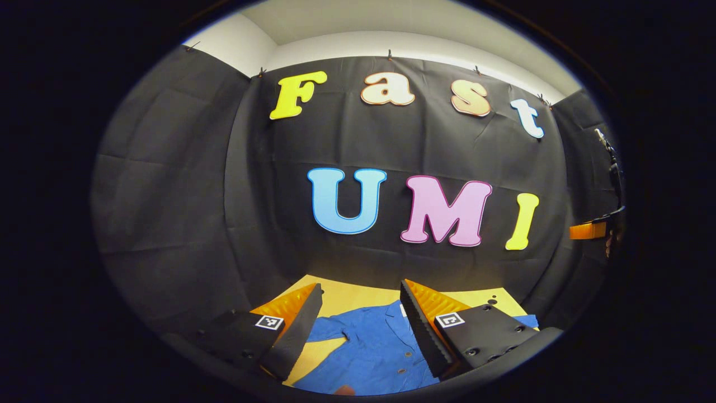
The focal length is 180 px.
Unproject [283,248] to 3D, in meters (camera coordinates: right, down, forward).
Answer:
(-0.409, 0.269, 0.900)

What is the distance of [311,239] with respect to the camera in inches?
33.15

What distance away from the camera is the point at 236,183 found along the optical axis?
756 mm

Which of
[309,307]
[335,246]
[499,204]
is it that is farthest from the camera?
[335,246]

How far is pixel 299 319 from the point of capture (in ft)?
0.279

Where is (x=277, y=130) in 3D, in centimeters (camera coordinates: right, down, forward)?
(-40.3, -43.0, 76.6)

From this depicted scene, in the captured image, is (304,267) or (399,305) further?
(304,267)

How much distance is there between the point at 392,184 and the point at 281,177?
527 mm

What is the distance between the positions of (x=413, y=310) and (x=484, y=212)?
698 mm

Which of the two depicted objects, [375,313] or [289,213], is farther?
[289,213]

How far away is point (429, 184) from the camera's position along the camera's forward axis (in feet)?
2.174

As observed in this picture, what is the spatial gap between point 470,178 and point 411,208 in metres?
0.280

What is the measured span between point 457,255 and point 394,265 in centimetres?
29.2

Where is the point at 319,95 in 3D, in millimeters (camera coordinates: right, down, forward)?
(-179, -591, 682)

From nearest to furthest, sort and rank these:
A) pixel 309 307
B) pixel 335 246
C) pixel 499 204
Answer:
pixel 309 307 < pixel 499 204 < pixel 335 246

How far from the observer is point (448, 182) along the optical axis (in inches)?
25.28

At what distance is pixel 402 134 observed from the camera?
2.151 ft

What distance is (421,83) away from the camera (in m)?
0.588

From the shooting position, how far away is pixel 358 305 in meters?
0.634

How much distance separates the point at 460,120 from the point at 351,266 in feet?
2.978

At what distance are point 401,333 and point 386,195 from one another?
601 millimetres

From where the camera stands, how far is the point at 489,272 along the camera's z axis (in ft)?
2.034
